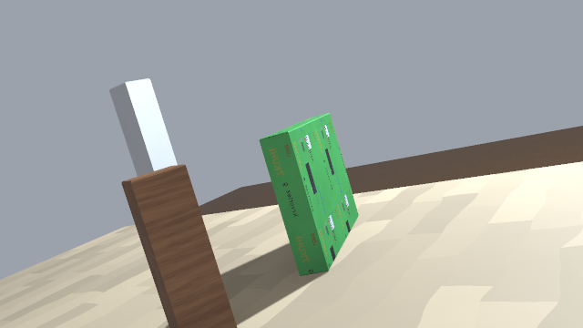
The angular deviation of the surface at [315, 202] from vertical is 0°.
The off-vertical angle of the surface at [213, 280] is 0°.
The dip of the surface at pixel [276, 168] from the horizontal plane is 90°.
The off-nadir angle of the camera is 84°.
